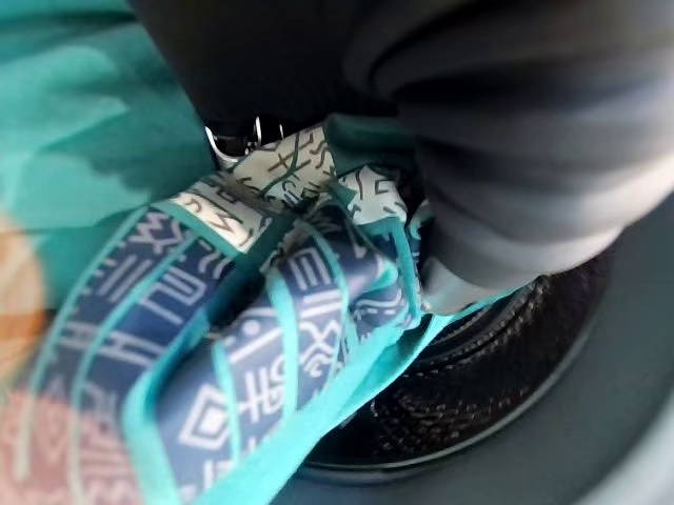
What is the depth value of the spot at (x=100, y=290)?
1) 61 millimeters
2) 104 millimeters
1)
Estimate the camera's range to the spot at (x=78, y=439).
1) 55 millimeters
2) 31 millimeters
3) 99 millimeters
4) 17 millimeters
1)
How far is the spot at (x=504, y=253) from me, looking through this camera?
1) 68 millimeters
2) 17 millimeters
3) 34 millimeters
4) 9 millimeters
1)
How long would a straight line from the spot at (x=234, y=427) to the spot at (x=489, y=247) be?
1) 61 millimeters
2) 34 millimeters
1)
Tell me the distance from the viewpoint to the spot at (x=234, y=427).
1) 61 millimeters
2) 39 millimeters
1)
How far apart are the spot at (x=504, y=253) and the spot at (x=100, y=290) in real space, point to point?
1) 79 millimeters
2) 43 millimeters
1)
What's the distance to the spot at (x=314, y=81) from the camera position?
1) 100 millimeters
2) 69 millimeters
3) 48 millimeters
2)
